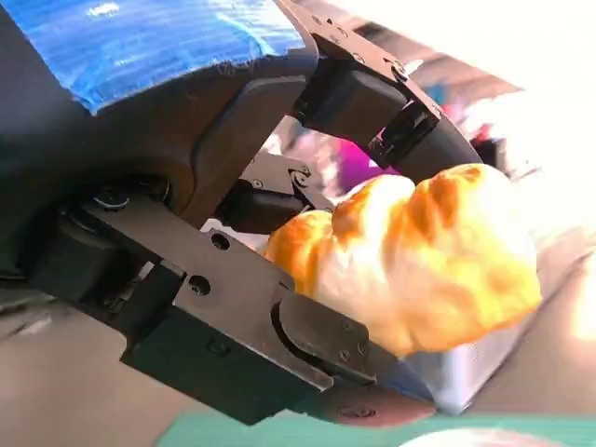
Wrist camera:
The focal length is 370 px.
which one is more distant pixel (440, 381) or pixel (479, 424)
Options: pixel (440, 381) | pixel (479, 424)
Answer: pixel (440, 381)
What's the 3D distance pixel (572, 424) to pixel (479, 424)?
Options: 96 mm | 193 mm
Answer: 96 mm
In terms of depth, which comes first from the camera: pixel (572, 424) or pixel (198, 410)?
Options: pixel (198, 410) | pixel (572, 424)
Answer: pixel (572, 424)
Report the depth value at pixel (473, 379).
Options: 595 mm | 1292 mm
Answer: 1292 mm
Work out how far pixel (453, 400) is from the camera's viewpoint.
Options: 260 mm | 121 mm | 560 mm | 1204 mm
Answer: 1204 mm
Can you tell if pixel (564, 431) is more than 160 mm away from the camera?
Options: No | Yes
Answer: Yes
